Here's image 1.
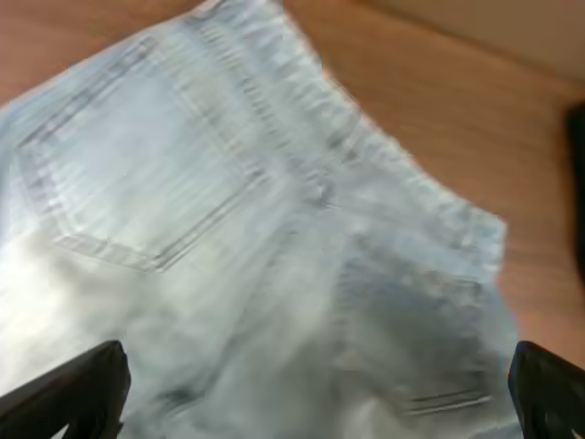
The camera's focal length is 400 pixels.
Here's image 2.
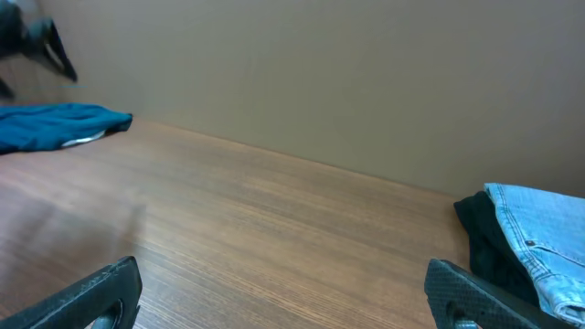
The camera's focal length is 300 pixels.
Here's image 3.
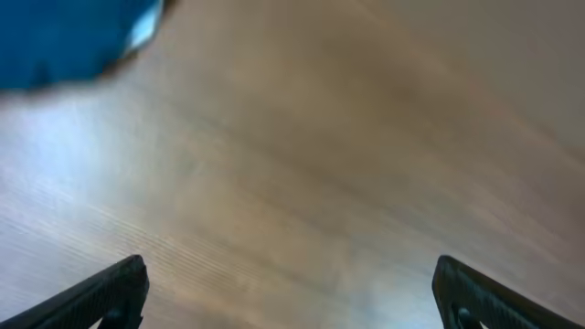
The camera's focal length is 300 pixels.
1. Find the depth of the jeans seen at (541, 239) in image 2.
Around 0.347m.
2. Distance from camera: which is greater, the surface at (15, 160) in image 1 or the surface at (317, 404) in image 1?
The surface at (317, 404) in image 1 is farther.
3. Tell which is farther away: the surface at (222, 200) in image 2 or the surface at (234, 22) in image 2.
Farther: the surface at (234, 22) in image 2
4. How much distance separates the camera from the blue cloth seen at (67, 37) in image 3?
The blue cloth seen at (67, 37) in image 3 sits about 0.211m away.
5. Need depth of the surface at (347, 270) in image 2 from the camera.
It's roughly 0.368m from the lens.
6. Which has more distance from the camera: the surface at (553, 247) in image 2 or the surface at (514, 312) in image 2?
The surface at (553, 247) in image 2 is further away.
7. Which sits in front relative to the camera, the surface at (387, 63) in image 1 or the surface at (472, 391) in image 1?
Closer: the surface at (472, 391) in image 1
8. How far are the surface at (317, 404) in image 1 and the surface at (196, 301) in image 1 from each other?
0.123m or so.
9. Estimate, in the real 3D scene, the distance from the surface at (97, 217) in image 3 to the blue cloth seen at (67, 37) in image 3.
About 0.132m.
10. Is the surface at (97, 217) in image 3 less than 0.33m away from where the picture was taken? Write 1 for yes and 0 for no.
1
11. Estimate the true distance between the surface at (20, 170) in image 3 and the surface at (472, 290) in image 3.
Best guess: 0.271m.
